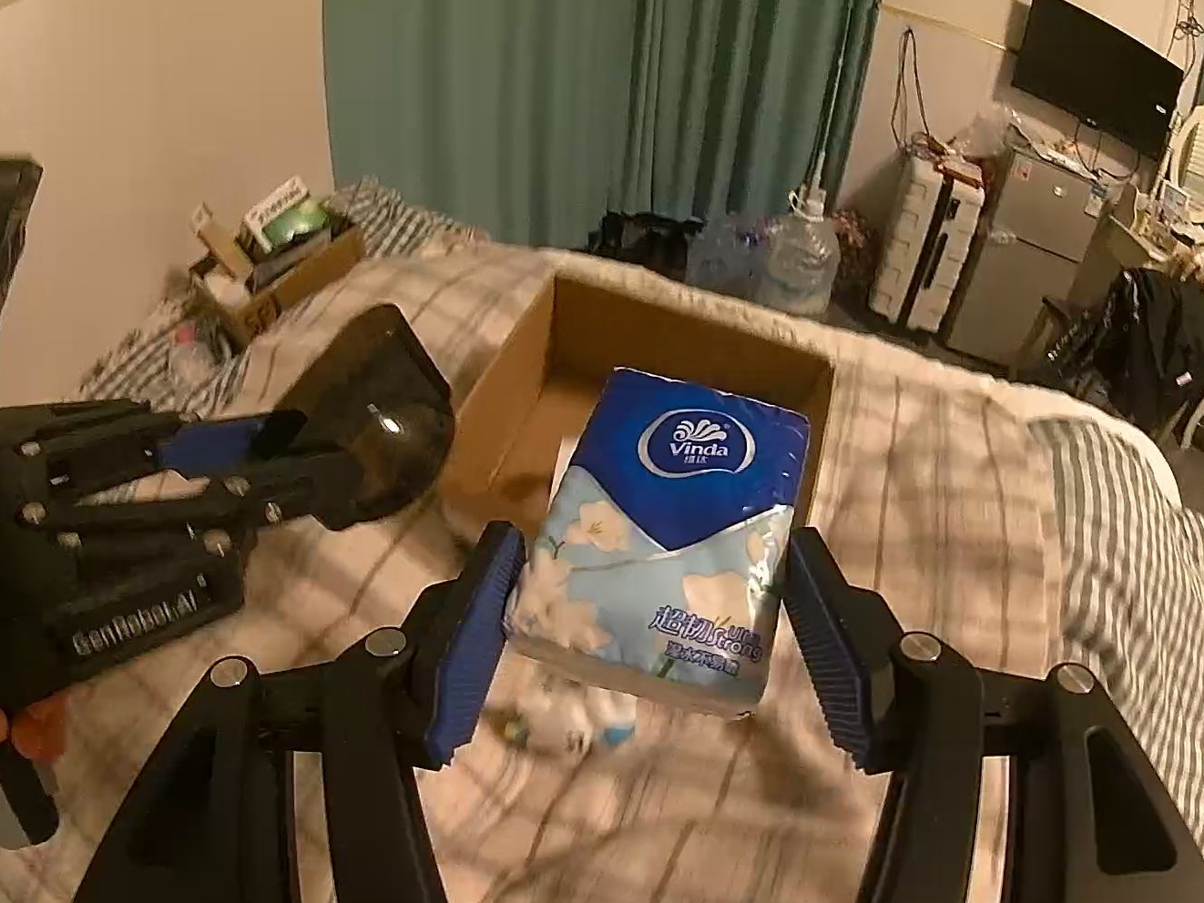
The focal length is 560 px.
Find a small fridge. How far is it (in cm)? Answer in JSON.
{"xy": [1035, 232], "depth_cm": 151.5}
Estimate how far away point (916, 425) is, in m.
0.466
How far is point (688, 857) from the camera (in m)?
0.193
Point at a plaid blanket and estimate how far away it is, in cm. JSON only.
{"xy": [707, 837], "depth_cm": 20.4}
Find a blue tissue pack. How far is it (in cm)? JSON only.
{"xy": [651, 577], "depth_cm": 9.7}
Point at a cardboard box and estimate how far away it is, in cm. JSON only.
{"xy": [535, 397], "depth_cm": 44.9}
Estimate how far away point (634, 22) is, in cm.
191.2
